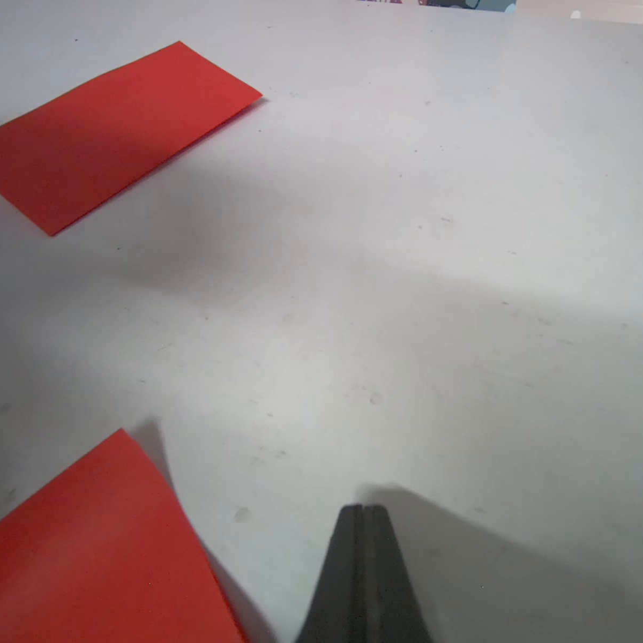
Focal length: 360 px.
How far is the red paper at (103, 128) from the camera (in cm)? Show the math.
Physical size ≈ 14.1 cm
Opposite edges: (1, 195), (208, 61)
Apparent size = √((208 - 1)² + (195 - 61)²) = 247 px
Depth = focal length × physical size / apparent size = 360 × 14.1 / 247 = 20.6 cm
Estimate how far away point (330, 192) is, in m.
0.185
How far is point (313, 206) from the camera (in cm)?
18.0
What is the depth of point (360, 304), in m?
0.144
